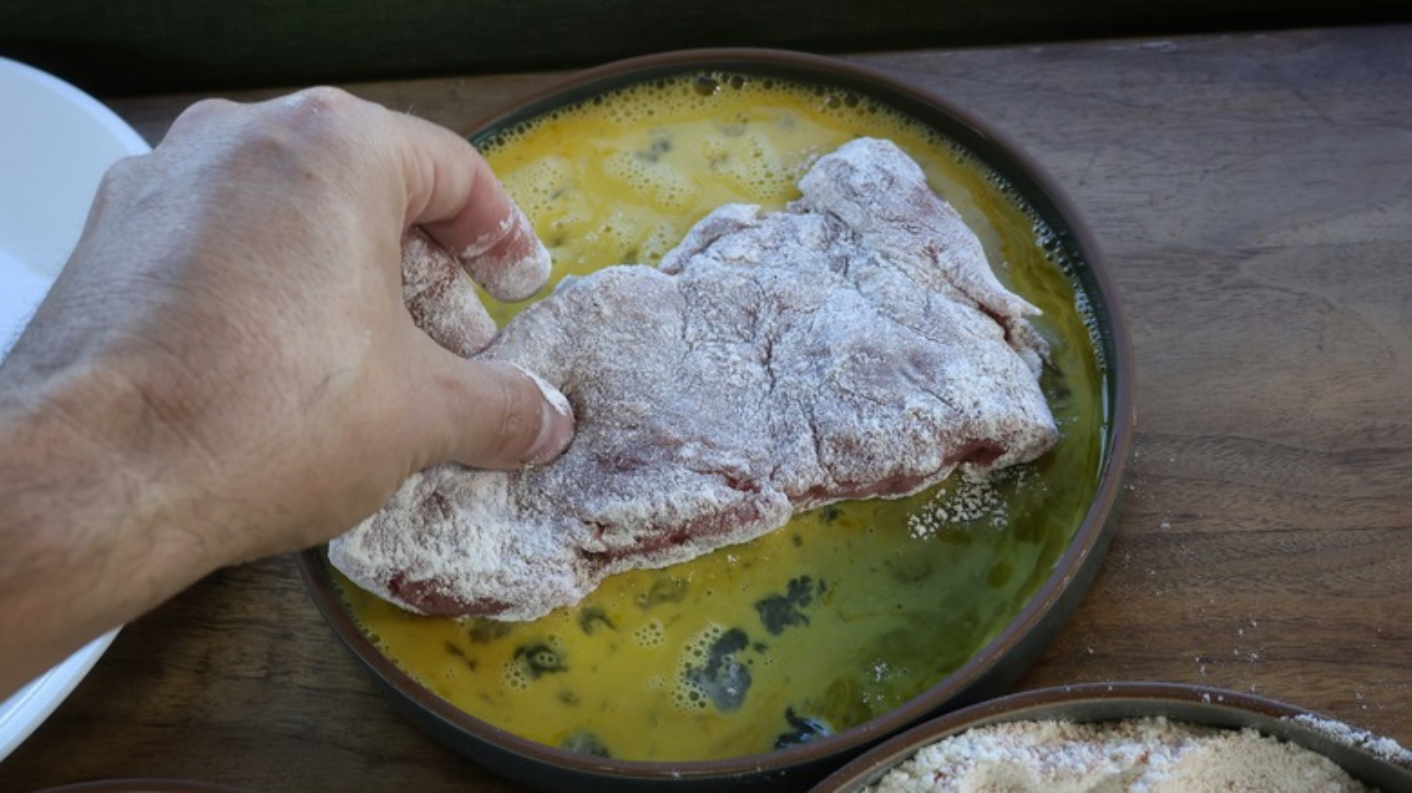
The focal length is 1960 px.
object width the floured meat cutlet (inches) = 3.1
the floured meat cutlet major axis length (inches) = 7.7
